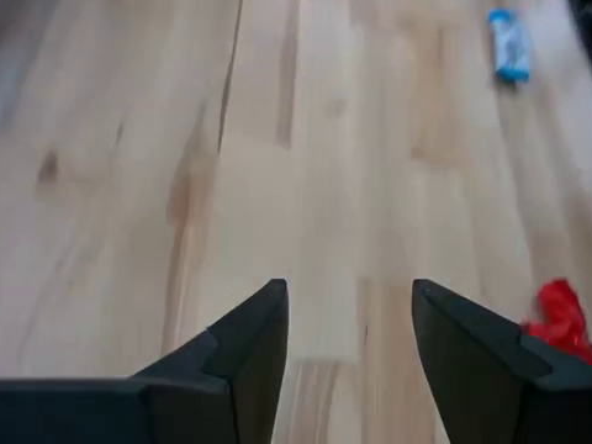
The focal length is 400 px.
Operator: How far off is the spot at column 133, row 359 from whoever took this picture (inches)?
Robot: 7.3
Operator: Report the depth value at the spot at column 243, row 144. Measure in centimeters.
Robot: 24.8
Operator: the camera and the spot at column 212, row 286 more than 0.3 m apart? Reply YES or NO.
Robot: NO
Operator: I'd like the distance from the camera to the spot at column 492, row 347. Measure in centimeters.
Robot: 6.6
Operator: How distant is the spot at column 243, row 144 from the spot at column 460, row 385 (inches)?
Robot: 7.8
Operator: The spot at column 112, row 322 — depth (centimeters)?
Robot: 18.8
